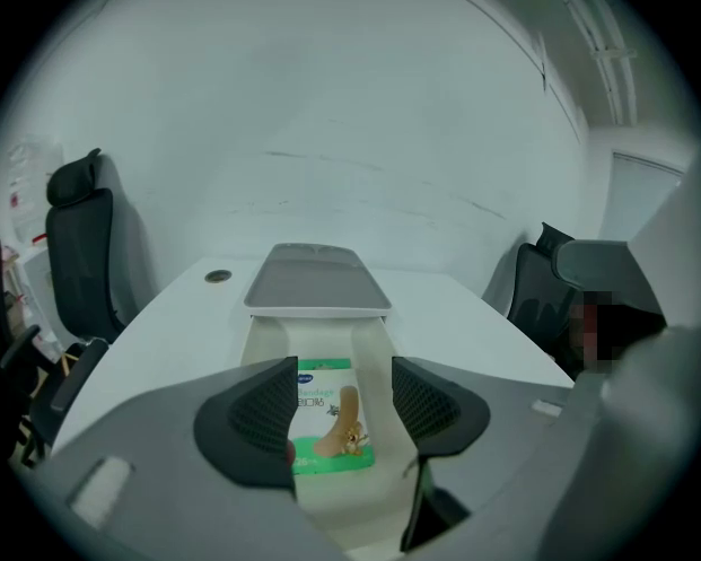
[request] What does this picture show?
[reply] A gripper reaches toward a green and white bandage package in an open white drawer or tray on a white table, with black office chairs on either side.
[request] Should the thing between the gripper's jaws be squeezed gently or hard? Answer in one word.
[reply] Gently
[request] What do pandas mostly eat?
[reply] Pandas mostly eat bamboo.
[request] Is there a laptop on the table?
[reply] No, there's no laptop.
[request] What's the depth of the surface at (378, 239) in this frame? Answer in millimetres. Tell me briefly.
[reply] Roughly 549 millimetres.
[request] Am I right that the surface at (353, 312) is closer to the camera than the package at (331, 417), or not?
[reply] No.
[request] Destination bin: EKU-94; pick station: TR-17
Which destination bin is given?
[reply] The destination bin is EKU-94.
